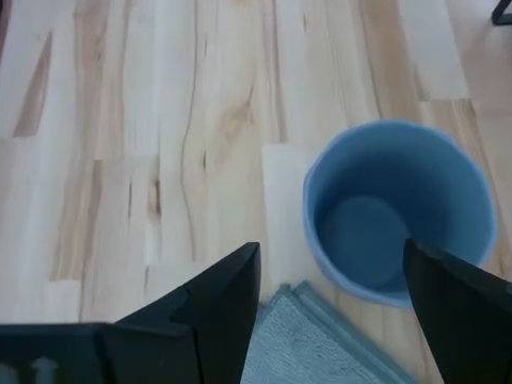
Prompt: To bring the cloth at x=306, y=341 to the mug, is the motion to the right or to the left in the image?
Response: Right.

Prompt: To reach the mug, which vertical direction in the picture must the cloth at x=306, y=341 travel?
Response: Up.

